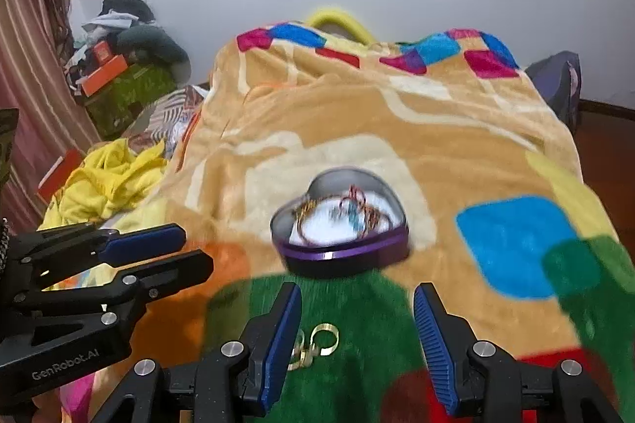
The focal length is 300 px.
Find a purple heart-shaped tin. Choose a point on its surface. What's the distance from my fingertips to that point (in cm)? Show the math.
Where the fingertips would meet: pixel (356, 300), depth ≈ 12.9 cm
Purple heart-shaped tin: pixel (343, 256), depth ≈ 20.1 cm
Ahead = object depth − fingertip depth = 20.1 − 12.9 = 7.2 cm
Right of the fingertips ≈ -0.8 cm
Down from the fingertips ≈ -1.0 cm
Distance = √(ahead² + right² + down²) = √(7.2² + (-0.8)² + (-1.0)²) = 7.3 cm
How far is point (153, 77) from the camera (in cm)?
133.7
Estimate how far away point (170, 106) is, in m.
0.969
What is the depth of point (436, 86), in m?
0.579
